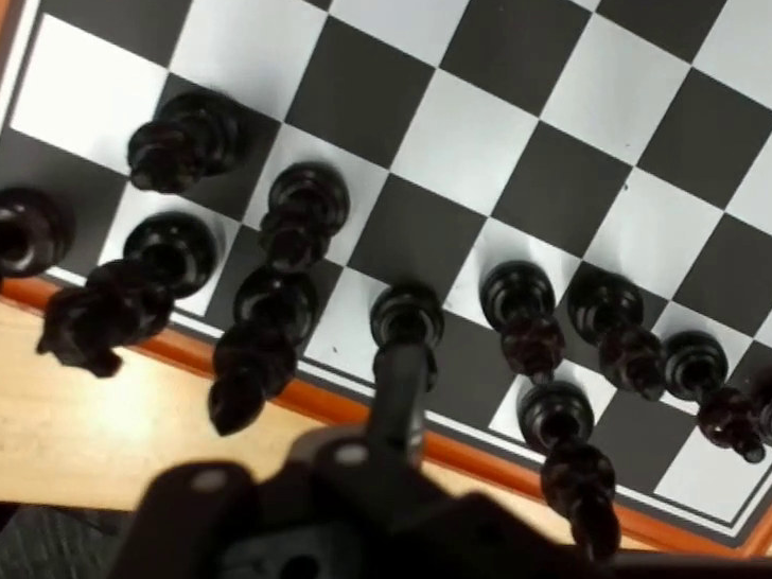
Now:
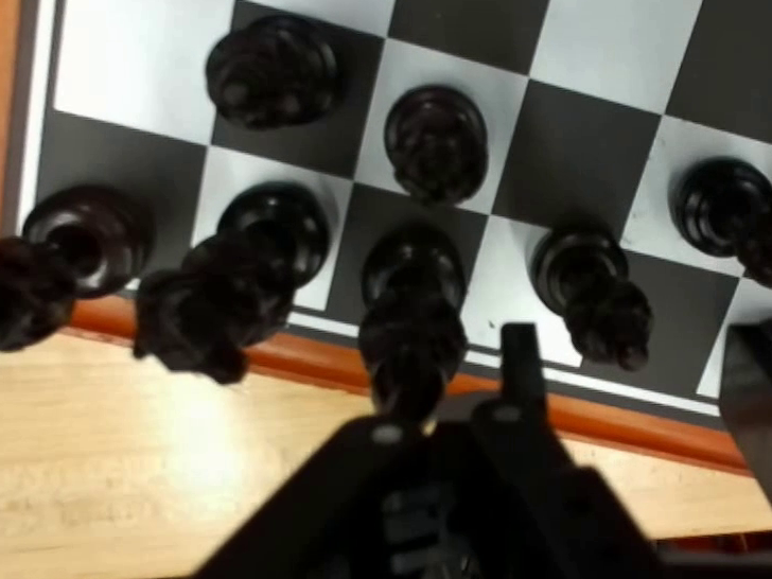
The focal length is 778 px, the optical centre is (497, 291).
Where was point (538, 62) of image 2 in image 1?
[398, 161]
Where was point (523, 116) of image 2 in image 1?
[381, 198]
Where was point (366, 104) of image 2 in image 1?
[260, 167]
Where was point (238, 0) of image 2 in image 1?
[170, 74]
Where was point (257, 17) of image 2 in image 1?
[183, 91]
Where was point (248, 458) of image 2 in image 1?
[123, 420]
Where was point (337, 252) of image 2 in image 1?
[220, 273]
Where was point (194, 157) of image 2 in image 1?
[117, 182]
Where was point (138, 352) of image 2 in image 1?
[40, 349]
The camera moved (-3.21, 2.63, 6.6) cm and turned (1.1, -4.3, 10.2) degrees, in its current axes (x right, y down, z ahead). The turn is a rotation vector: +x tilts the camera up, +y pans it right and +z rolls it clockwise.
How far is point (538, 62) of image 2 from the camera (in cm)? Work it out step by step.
Match in image 1: (398, 161)
Lens distortion: small
Without the rotation = (398, 161) rotated by (-1.1, 4.3, -10.2) degrees = (437, 191)
Shift in y = 191 - 62 = 129 px
Pixels from centre = 191 - 291 = -100 px
Depth = (focal length * move down - pixels from centre * move ahead) / shift = (778 * 2.63 - (-100) * 6.6) / 129 = (2046.14 - (-660)) / 129 = 2706.14 / 129 = 21.0 cm
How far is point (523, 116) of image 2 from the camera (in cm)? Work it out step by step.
Match in image 1: (381, 198)
Lens distortion: small
Without the rotation = (381, 198) rotated by (-1.1, 4.3, -10.2) degrees = (427, 230)
Shift in y = 230 - 116 = 114 px
Pixels from centre = 230 - 291 = -61 px
Depth = (focal length * move down - pixels from centre * move ahead) / shift = (778 * 2.63 - (-61) * 6.6) / 114 = (2046.14 - (-402.6)) / 114 = 2448.74 / 114 = 21.5 cm
